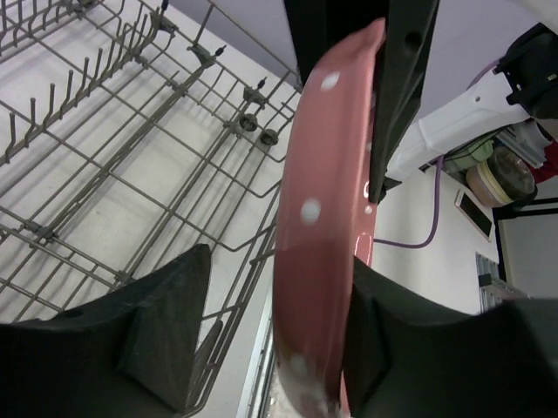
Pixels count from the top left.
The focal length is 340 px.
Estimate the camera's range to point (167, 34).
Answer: 62.2 centimetres
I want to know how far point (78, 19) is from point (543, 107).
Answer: 67.1 centimetres
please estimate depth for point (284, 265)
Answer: 10.2 centimetres
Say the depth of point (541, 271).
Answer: 164.0 centimetres
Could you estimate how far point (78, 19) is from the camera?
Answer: 53.9 centimetres
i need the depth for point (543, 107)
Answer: 38.3 centimetres
